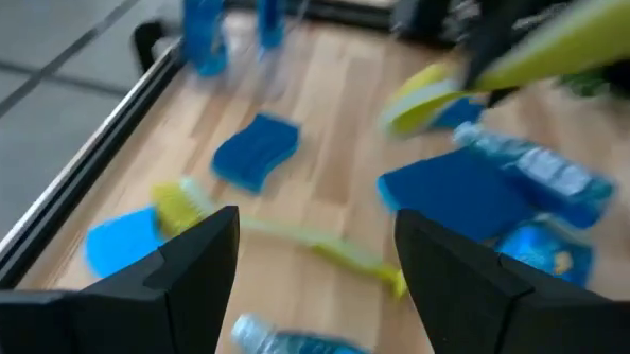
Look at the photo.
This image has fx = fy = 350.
Relative to the gripper, the blue sponge near column 261, row 146 is on the left.
In this image, the soap bottle near column 564, row 190 sits on the gripper's right.
The soap bottle near column 564, row 190 appears at a camera distance of 36 cm.
